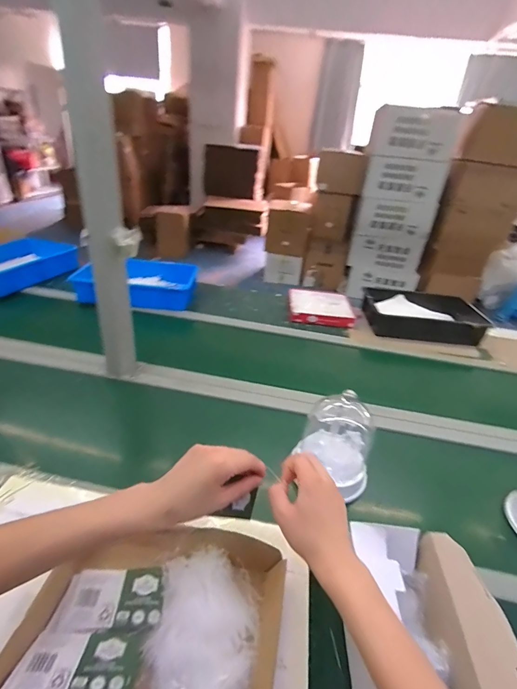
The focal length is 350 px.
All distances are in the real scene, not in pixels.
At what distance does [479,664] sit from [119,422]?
94.6 cm

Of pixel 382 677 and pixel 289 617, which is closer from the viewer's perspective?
pixel 382 677

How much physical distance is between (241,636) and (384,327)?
3.411 feet

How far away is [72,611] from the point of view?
470 mm

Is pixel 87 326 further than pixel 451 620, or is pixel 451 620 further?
pixel 87 326

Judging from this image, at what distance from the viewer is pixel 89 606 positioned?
18.69 inches

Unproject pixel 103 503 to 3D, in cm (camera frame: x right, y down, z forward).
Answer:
(-17.5, 18.0, 39.8)

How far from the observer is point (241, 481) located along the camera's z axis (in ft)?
1.454

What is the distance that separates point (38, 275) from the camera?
138.0cm

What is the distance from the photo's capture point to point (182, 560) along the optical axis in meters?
0.523

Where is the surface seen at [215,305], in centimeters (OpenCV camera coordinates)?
(-17.1, -15.4, 139.6)

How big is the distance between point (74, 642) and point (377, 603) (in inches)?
14.95

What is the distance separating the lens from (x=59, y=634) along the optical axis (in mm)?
445

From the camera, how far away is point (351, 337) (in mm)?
1251

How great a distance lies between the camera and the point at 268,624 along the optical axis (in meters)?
0.473

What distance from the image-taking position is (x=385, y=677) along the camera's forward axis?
309 mm

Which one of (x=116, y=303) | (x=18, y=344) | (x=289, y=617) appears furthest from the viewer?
(x=18, y=344)

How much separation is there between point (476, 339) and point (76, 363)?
4.252 ft

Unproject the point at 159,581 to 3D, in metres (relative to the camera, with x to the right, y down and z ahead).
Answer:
(-0.143, 0.342, 0.507)

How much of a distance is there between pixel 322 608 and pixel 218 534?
0.595ft

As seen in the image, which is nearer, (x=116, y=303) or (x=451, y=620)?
(x=451, y=620)

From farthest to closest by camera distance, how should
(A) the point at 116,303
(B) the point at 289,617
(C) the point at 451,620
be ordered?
(A) the point at 116,303 > (B) the point at 289,617 > (C) the point at 451,620

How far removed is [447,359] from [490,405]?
186mm
